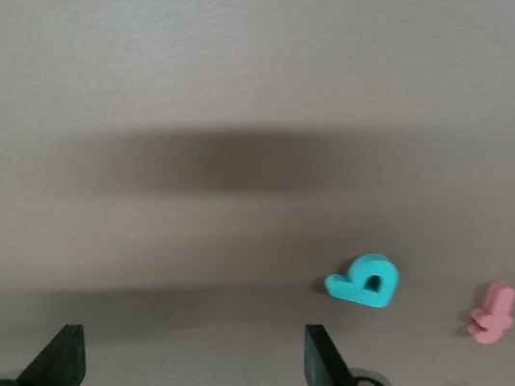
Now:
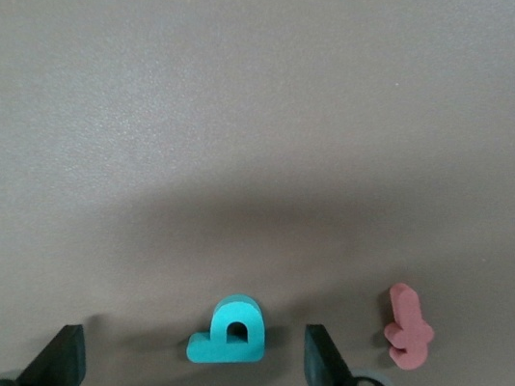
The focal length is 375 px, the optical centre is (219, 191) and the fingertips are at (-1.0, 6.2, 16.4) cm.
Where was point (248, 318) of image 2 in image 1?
[387, 275]
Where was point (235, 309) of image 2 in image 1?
[380, 266]
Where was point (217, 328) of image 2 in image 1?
[360, 275]
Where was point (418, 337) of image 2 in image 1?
[499, 322]
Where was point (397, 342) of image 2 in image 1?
[483, 321]
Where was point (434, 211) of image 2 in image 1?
out of view
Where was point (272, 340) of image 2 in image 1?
[397, 296]
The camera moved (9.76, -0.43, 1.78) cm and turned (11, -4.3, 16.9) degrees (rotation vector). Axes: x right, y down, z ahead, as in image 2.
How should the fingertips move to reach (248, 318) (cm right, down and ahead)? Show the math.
Match in image 1: (387, 275)
Lens distortion: small
Corrected for the turn = (387, 275) rotated by (-11, 4.3, -16.9) degrees = (462, 295)
Shift in x = 462 − 248 = 214 px
Pixels from centre = 462 − 219 = 243 px
Depth = (focal length × move right − pixels from centre × move ahead) ÷ shift = (375 × 9.76 − 243 × 1.78) ÷ 214 = (3660 − 432.54) ÷ 214 = 3227.46 ÷ 214 = 15.1 cm
Right of the camera = (x − centre x) × depth ÷ focal length = (248 − 219) × 15.1 ÷ 375 = 1.2 cm
Down from the camera = (y − centre y) × depth ÷ focal length = (318 − 191) × 15.1 ÷ 375 = 5.1 cm
From the fingertips = (right, down, depth) − fingertips = (1.2, 5.1, 15.1) − (-1.0, 6.2, 16.4) = (2.2, -1.1, -1.3) cm
If I closed now, would that point be between the fingertips? maybe
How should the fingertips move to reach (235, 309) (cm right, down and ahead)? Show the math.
Match in image 1: (380, 266)
Lens distortion: small
Corrected for the turn = (380, 266) rotated by (-11, 4.3, -16.9) degrees = (450, 288)
Shift in x = 450 − 235 = 215 px
Pixels from centre = 450 − 219 = 231 px
Depth = (focal length × move right − pixels from centre × move ahead) ÷ shift = (375 × 9.76 − 231 × 1.78) ÷ 215 = (3660 − 411.18) ÷ 215 = 3248.82 ÷ 215 = 15.1 cm
Right of the camera = (x − centre x) × depth ÷ focal length = (235 − 219) × 15.1 ÷ 375 = 0.6 cm
Down from the camera = (y − centre y) × depth ÷ focal length = (309 − 191) × 15.1 ÷ 375 = 4.8 cm
From the fingertips = (right, down, depth) − fingertips = (0.6, 4.8, 15.1) − (-1.0, 6.2, 16.4) = (1.6, -1.4, -1.3) cm
If I closed now, would that point be between the fingertips? maybe
